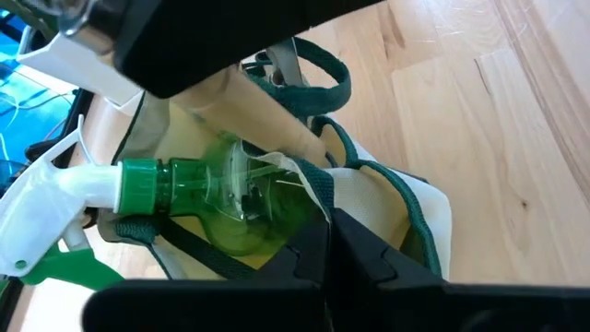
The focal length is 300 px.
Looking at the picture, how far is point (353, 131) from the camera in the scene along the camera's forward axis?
27.5 cm

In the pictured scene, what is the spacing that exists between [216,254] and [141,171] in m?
0.056

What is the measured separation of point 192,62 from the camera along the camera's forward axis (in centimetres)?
5.8

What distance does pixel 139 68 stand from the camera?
5.5 centimetres

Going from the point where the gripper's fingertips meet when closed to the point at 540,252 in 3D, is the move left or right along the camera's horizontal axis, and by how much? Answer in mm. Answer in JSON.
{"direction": "right", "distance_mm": 138}

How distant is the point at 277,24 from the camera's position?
0.199 feet

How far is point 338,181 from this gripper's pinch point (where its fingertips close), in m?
0.020

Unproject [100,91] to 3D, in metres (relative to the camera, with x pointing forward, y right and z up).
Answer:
(0.420, -0.281, 0.110)

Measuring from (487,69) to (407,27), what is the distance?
0.093 metres

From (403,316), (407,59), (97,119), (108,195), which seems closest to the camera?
(403,316)

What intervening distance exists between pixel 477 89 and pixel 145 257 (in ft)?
1.204

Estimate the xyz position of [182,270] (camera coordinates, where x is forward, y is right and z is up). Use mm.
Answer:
(151, -59, -52)

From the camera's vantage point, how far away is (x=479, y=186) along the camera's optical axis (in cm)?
20.9

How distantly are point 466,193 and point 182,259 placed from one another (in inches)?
7.53

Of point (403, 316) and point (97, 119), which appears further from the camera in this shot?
point (97, 119)

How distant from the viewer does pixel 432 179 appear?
226 mm

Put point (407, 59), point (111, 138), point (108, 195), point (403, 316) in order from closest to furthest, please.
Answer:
point (403, 316) < point (108, 195) < point (407, 59) < point (111, 138)

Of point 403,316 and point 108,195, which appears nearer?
point 403,316

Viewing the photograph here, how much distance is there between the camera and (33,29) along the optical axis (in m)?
0.384

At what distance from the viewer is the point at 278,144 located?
0.336ft

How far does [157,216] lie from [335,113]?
19.3 centimetres

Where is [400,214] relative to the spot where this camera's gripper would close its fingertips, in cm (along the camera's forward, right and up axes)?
(2.4, 3.6, -0.1)

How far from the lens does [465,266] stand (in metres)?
0.194

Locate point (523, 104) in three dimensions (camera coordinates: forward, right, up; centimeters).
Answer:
(21.8, 16.6, 4.8)

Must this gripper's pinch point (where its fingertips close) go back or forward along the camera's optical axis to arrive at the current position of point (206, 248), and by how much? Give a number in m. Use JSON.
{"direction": "forward", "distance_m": 0.043}

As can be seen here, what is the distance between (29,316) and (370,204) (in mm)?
486

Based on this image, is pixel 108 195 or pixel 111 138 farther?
pixel 111 138
